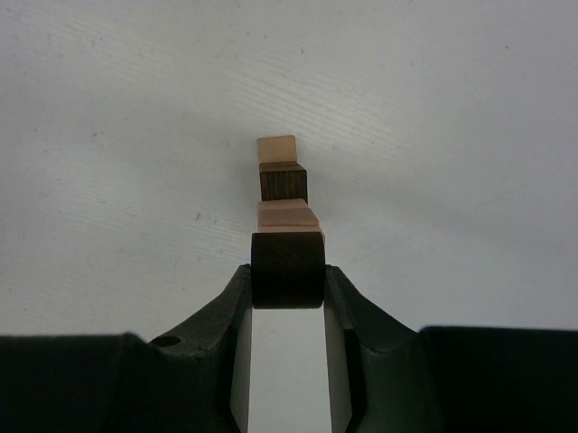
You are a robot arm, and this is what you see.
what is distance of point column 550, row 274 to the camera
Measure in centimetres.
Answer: ~34.7 centimetres
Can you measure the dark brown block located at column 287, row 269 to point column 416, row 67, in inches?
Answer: ~8.9 inches
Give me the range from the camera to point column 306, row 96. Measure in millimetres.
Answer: ~281 millimetres
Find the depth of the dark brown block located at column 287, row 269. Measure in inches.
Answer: ~5.6 inches
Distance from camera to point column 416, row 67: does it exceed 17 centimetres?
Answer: Yes
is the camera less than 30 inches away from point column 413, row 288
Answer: Yes
